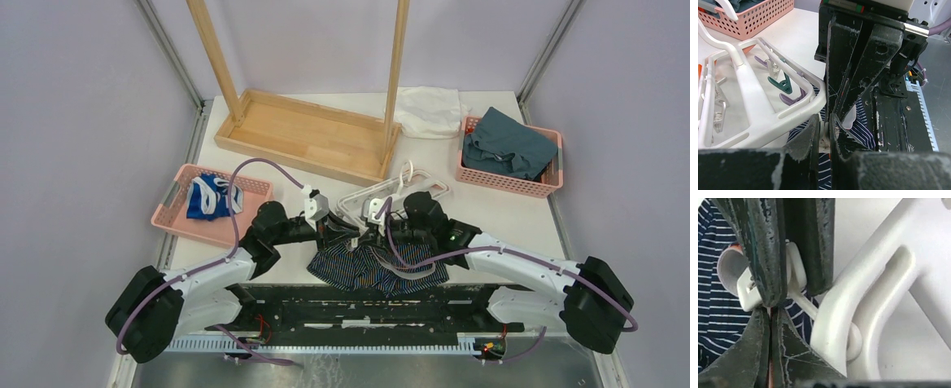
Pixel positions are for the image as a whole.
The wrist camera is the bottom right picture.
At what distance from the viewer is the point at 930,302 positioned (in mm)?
126

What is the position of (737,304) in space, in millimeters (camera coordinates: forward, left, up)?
(274, 68, -9)

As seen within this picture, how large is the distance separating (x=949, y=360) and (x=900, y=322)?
46 mm

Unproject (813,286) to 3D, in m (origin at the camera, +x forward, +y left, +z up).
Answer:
(0.107, 0.004, 0.002)

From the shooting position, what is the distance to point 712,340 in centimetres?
26.5

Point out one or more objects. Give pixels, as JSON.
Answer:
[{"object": "white clip", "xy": [733, 270]}]

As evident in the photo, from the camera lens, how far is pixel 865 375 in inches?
4.07

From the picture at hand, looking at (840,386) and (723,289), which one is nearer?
(840,386)

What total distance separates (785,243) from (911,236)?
0.044 m

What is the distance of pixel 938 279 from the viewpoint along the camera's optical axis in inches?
4.86

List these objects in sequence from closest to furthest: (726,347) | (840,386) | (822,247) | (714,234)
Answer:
(840,386) < (822,247) < (726,347) < (714,234)

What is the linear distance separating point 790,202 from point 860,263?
1.10 inches

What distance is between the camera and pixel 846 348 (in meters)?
0.103

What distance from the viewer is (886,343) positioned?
0.292 metres

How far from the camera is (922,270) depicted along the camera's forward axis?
12.0 centimetres

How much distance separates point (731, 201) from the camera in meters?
0.112

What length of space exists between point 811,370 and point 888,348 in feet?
0.710

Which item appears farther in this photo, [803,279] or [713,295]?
[713,295]
